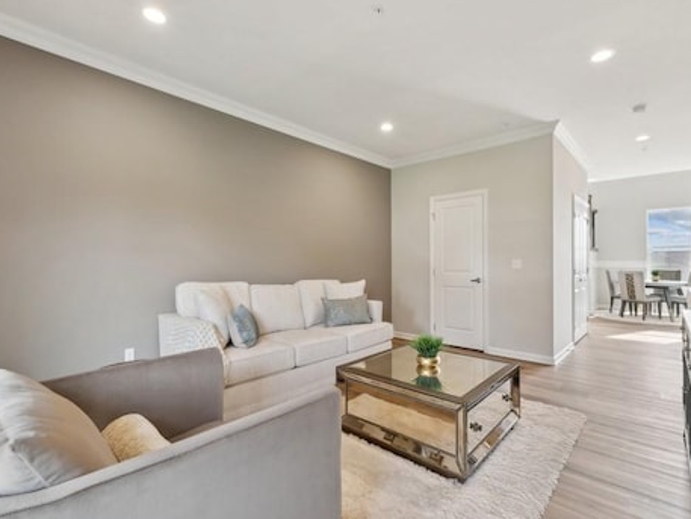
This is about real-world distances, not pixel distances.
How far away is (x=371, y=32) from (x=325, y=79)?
2.30 feet

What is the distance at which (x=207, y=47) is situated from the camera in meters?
2.58

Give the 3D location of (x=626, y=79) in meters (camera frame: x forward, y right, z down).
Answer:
(2.99, 2.36, -1.51)

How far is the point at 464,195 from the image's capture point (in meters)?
4.63

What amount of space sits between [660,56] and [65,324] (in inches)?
187

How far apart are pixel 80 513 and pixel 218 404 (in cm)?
103

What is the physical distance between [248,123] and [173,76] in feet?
2.65

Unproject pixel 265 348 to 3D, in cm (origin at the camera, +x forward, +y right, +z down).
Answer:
(268, -61, 69)

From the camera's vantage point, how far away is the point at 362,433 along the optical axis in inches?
88.8

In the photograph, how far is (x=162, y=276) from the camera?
2.97 m

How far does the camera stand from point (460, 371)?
7.80 feet

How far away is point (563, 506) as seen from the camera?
1.65 metres

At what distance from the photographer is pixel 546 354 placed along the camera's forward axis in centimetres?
388

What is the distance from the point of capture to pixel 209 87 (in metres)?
3.15

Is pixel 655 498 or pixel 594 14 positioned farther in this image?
pixel 594 14

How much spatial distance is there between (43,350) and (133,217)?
43.7 inches

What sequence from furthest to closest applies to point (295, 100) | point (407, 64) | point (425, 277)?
point (425, 277)
point (295, 100)
point (407, 64)

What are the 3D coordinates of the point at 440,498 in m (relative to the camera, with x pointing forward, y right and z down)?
(1.68, 0.46, 1.15)

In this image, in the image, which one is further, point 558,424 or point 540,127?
point 540,127

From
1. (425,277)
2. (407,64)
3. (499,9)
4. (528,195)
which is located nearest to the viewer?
(499,9)

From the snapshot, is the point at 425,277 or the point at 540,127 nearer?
the point at 540,127

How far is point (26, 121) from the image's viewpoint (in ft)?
7.77

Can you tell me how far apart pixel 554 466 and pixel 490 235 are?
2.93 metres
